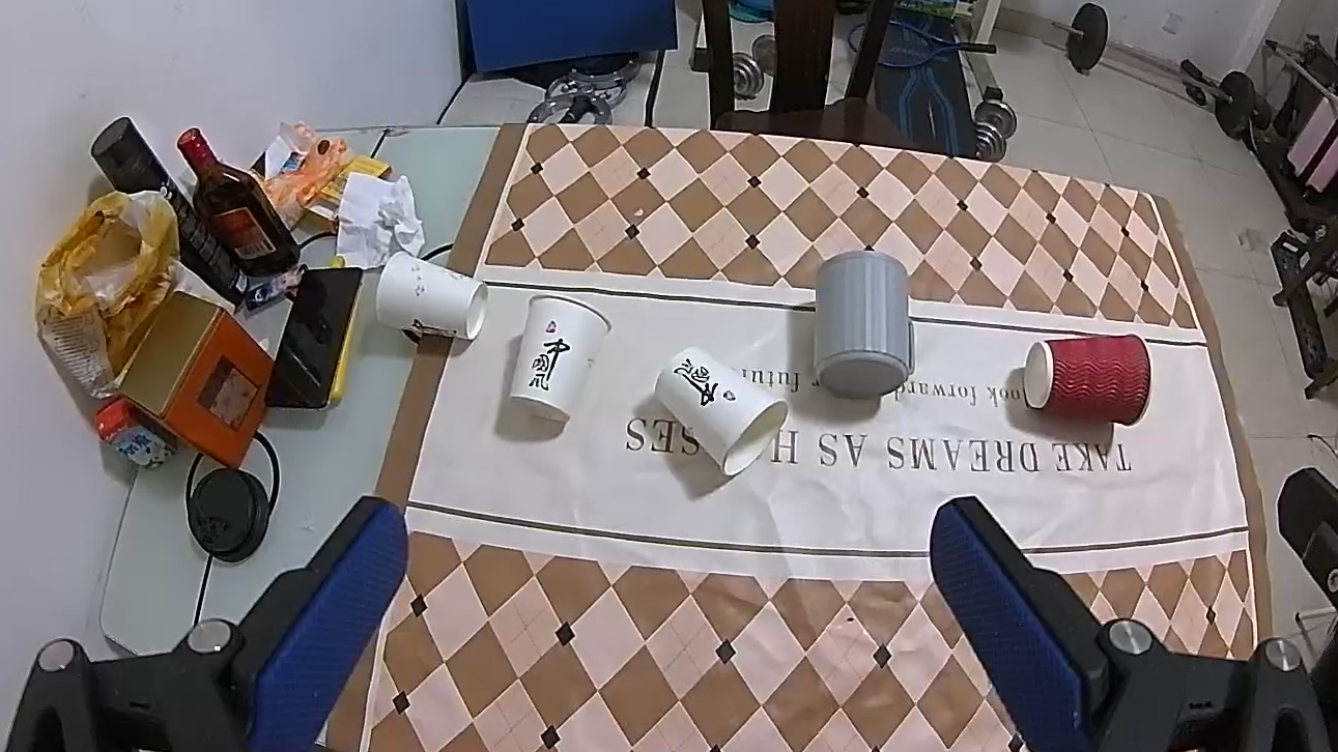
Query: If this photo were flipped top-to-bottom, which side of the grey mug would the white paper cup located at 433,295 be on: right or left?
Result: left
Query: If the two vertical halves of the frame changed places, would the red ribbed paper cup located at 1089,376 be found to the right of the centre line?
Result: no
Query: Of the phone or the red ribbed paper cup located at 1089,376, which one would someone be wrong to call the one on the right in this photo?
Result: the phone
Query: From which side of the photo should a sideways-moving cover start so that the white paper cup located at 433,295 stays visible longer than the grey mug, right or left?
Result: right
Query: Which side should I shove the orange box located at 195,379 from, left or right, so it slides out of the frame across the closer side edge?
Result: right
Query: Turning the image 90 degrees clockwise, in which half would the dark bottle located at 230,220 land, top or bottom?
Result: top
